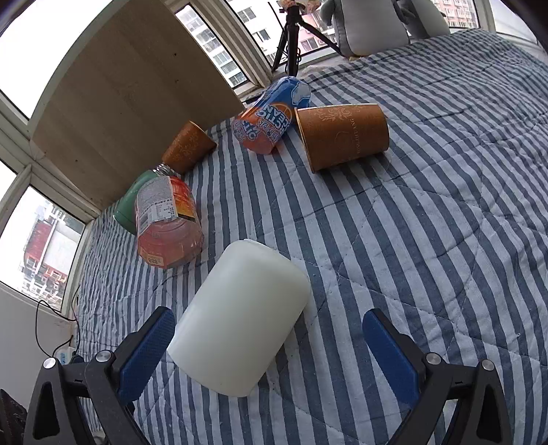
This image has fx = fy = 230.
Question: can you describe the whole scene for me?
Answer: a bed or similar surface with a striped cover sits by some windows, with several containers lying on it, including a white one, a clear one and a few brown ones. a black tripod stands near the window, and buildings are visible outside. two dark gripper fingers reach in from the bottom of the view.

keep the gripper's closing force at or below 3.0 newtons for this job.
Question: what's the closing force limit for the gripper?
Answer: 3.0 newtons

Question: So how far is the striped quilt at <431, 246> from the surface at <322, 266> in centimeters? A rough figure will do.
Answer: Roughly 10cm.

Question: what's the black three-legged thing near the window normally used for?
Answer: it's a tripod, normally used to hold a camera or similar gear steady.

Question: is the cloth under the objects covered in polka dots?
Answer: no, it has stripes.

